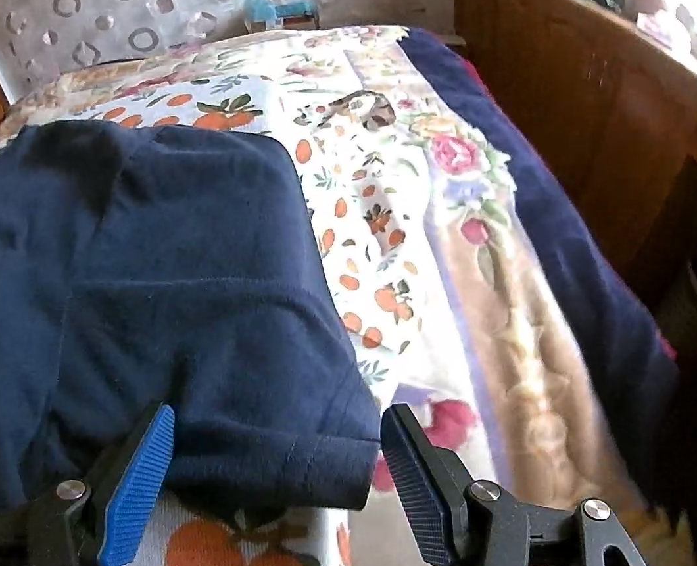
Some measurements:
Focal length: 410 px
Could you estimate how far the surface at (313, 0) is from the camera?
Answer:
Estimated at 1576 millimeters.
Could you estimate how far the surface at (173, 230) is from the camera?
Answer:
Estimated at 158 millimeters.
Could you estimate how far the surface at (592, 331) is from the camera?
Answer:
Estimated at 362 millimeters.
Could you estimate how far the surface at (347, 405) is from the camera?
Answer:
Estimated at 124 millimeters.
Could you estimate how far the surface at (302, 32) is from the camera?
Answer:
Estimated at 1085 millimeters.
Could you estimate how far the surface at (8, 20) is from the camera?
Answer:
Estimated at 1206 millimeters.
